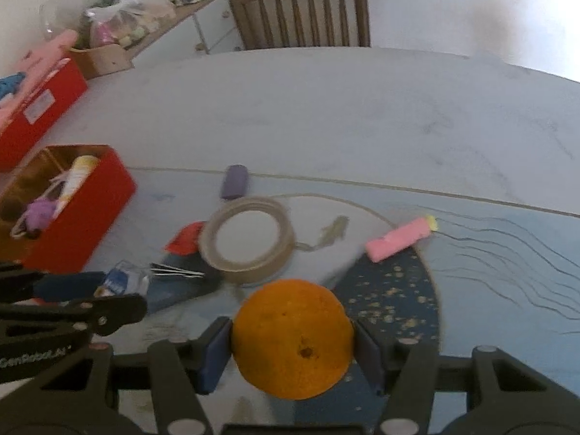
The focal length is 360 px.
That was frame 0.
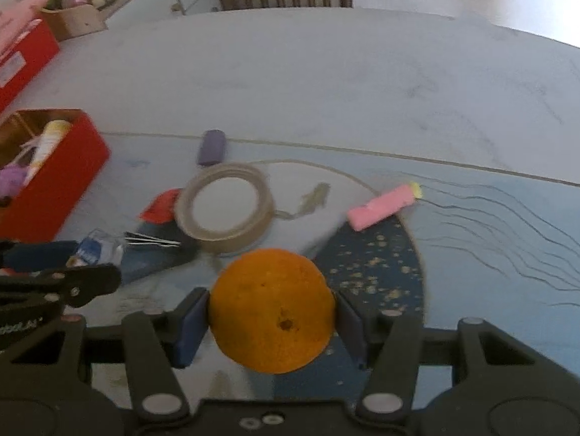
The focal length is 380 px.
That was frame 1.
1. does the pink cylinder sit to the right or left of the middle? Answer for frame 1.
right
